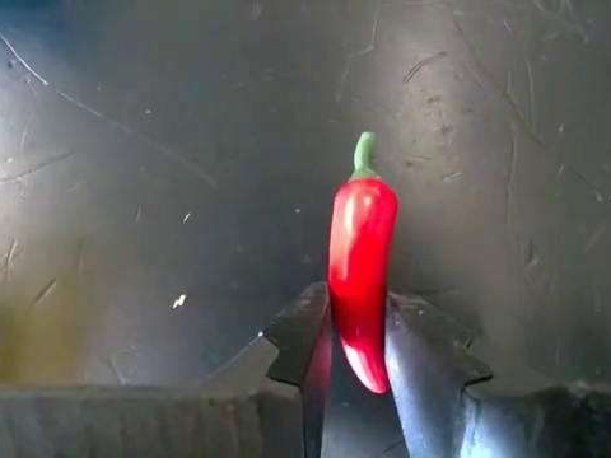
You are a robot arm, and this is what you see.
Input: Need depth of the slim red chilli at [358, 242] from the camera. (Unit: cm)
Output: about 8.9 centimetres
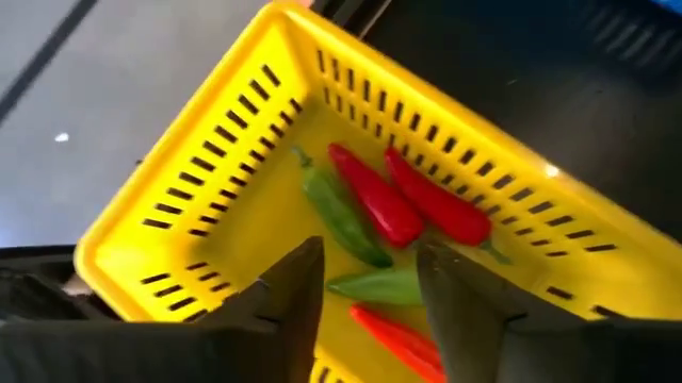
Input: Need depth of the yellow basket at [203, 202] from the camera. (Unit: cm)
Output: about 14.3 centimetres
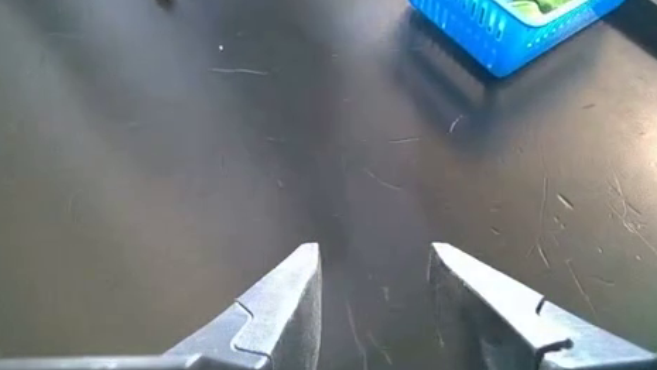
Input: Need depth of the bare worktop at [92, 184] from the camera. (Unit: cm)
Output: about 24.7 centimetres
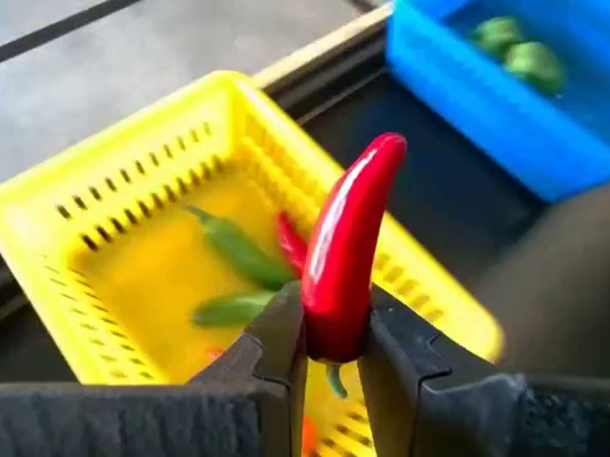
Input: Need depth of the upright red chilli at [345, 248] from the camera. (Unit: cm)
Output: about 7.6 centimetres
